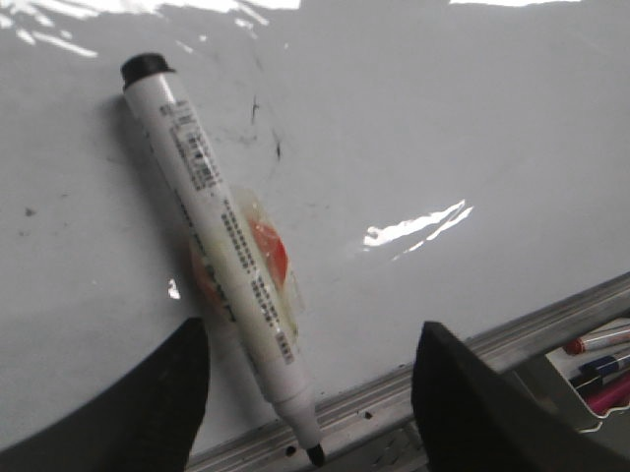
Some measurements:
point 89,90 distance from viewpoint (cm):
14.6
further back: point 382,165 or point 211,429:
point 382,165
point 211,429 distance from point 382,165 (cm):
11.5
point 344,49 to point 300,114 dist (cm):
3.4
